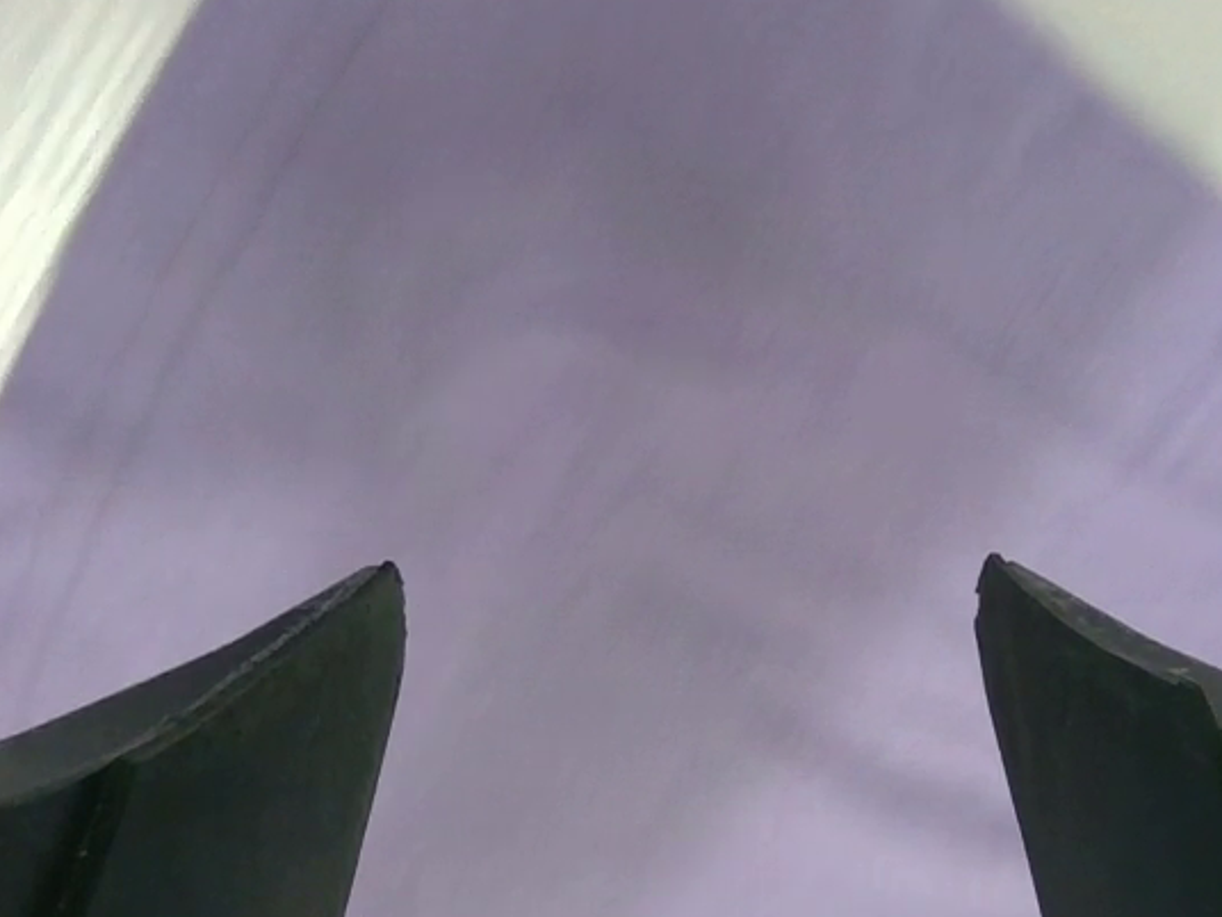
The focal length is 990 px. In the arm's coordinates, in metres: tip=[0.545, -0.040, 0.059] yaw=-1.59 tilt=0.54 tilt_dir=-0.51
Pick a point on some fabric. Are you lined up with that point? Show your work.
Fabric: pixel (644, 288)
Spot straight below the gripper: (637, 486)
Offset right in the picture ≈ 0.001 m
Offset up in the picture ≈ 0.037 m
Picture right, in the arm's axes = (cos(yaw), sin(yaw)) = (cos(-1.59), sin(-1.59)) = (-0.019, -1.000)
Picture up, in the arm's axes = (-sin(yaw), cos(yaw)) = (1.000, -0.019)
Move = offset right × picture right + offset up × picture up = 0.001 × (-0.019, -1.000) + 0.037 × (1.000, -0.019) = (0.037, -0.002) m
Target = tip + move = (0.545, -0.040) + (0.037, -0.002) = (0.582, -0.042) m
Length of the move = √(0.037² + (-0.002)²) = 0.037 m
Lined up (within 0.02 m)? 0.037 ≥ 0.02, so no
